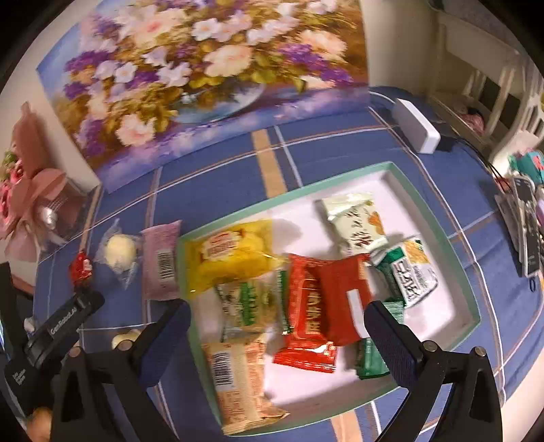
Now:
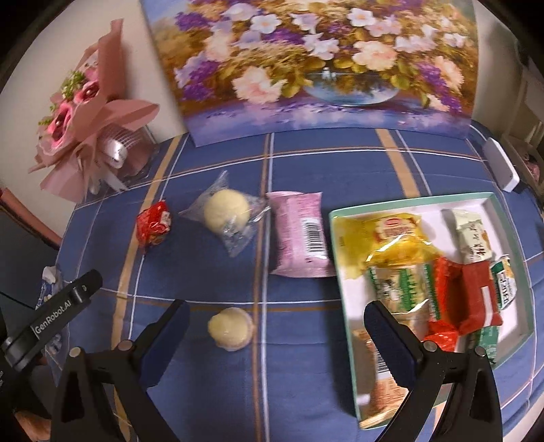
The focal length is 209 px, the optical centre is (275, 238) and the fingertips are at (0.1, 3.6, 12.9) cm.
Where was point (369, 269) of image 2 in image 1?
[214, 286]
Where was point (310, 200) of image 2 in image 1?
[165, 231]
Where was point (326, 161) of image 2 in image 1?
[198, 183]
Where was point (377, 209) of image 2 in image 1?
[223, 224]
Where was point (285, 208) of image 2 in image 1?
[147, 244]
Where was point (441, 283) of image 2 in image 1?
[295, 290]
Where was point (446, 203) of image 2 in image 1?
[320, 191]
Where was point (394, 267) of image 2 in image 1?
[238, 281]
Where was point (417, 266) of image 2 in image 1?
[266, 275]
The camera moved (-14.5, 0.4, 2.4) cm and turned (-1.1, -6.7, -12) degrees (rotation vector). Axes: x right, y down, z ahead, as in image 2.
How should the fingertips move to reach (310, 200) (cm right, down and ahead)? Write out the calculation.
Match in image 1: (165, 231)
Lens distortion: too large to triangulate
Depth ~ 22.8 cm
Right of the camera ~ 4.0 cm
Down from the camera ~ -4.2 cm
Offset = (right, down, depth) - fingertips = (4.0, -4.2, 22.8) - (0.1, 3.6, 12.9) = (3.9, -7.8, 9.9) cm
Between the fingers? no
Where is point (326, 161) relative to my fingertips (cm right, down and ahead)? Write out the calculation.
Match in image 1: (198, 183)
Lens distortion: too large to triangulate
Depth ~ 29.3 cm
Right of the camera ~ 7.8 cm
Down from the camera ~ -11.7 cm
Offset = (right, down, depth) - fingertips = (7.8, -11.7, 29.3) - (0.1, 3.6, 12.9) = (7.7, -15.3, 16.4) cm
Between the fingers? no
